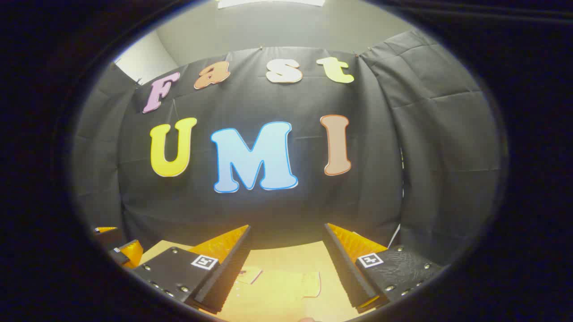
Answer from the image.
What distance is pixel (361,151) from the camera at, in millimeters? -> Looks like 660 mm.
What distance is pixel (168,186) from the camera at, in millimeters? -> Looks like 538 mm.
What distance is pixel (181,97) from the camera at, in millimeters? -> Looks like 613 mm.
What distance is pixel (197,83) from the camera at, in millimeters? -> Looks like 642 mm.
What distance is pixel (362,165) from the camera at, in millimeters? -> Looks like 653 mm.
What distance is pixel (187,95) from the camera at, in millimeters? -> Looks like 626 mm.
